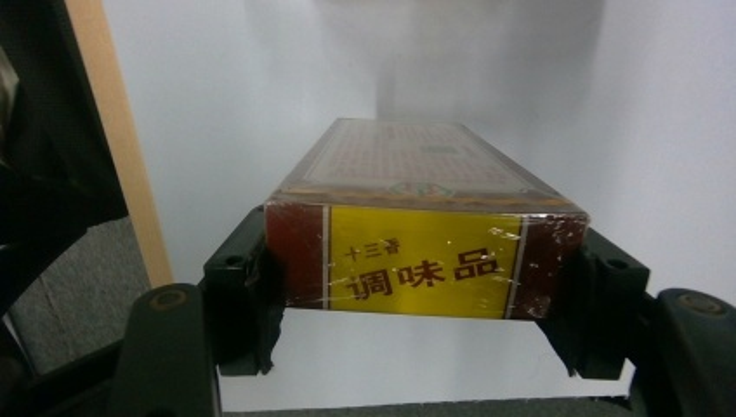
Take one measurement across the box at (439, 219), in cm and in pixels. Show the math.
Physical size ≈ 6.0 cm
Edge pixels: (266, 210), (585, 227)
Size in the image = √((585 - 266)² + (227 - 210)²) = 319 px
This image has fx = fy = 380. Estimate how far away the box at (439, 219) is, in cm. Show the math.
Distance from the camera = focal length · physical size / size in the image = 380 · 6.0 / 319 = 7.1 cm
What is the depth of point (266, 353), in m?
0.08
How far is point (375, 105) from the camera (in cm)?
23.4
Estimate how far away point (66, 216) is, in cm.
34.8
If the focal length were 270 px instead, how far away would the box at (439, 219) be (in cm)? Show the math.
Distance from the camera = focal length · physical size / size in the image = 270 · 6.0 / 319 = 5.1 cm
